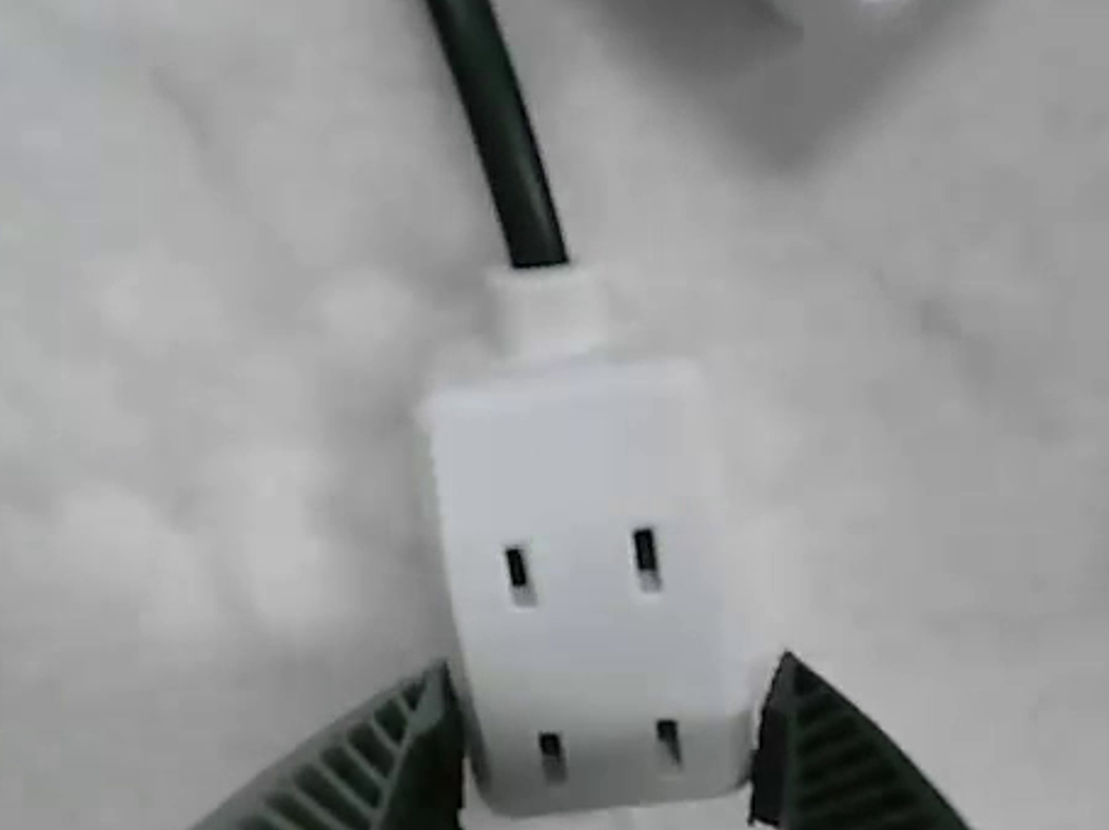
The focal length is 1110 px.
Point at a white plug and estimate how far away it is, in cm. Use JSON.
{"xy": [575, 469], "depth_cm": 10.6}
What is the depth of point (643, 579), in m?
0.111
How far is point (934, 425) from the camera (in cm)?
10.9
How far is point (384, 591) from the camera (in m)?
0.117
